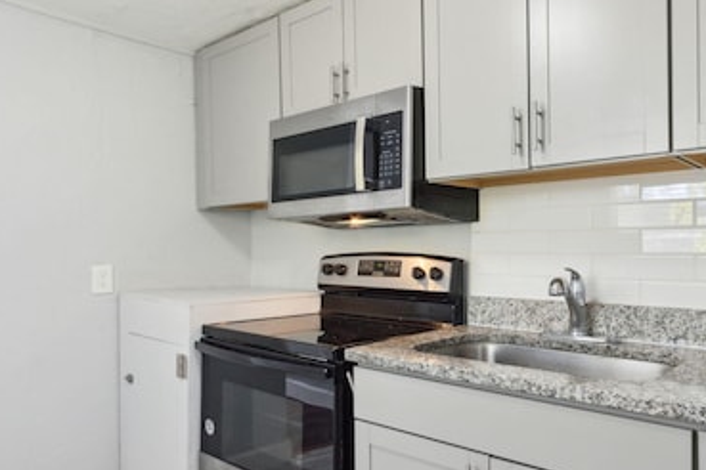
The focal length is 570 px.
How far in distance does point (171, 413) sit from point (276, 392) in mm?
641

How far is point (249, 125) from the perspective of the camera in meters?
2.66

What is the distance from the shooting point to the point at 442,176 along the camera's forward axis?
1.83m

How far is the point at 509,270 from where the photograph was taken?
1988 mm

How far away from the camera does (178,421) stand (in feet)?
7.38

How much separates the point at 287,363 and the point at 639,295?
1114 mm

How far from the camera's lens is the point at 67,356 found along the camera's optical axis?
8.63 ft

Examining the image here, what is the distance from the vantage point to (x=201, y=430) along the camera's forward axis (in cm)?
221

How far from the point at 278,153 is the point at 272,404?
1.03 m

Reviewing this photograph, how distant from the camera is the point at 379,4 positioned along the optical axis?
2.03 metres

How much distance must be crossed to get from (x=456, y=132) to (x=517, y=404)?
0.88 metres

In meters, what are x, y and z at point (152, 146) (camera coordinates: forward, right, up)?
(2.91, -0.94, 0.43)

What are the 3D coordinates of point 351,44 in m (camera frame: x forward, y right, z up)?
(2.14, 0.00, 0.71)

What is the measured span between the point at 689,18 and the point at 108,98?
7.96 feet

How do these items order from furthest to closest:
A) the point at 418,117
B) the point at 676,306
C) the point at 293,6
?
the point at 293,6 → the point at 418,117 → the point at 676,306

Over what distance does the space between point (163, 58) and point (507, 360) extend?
2227 mm

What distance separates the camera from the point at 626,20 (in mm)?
1398

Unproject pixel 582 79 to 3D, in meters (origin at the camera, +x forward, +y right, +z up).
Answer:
(1.49, 0.63, 0.43)

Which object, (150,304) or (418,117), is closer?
(418,117)

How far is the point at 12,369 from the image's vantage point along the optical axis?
2.50 meters

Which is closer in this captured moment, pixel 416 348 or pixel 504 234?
pixel 416 348

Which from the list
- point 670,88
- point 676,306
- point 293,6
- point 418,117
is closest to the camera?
point 670,88

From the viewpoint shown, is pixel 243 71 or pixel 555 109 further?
pixel 243 71
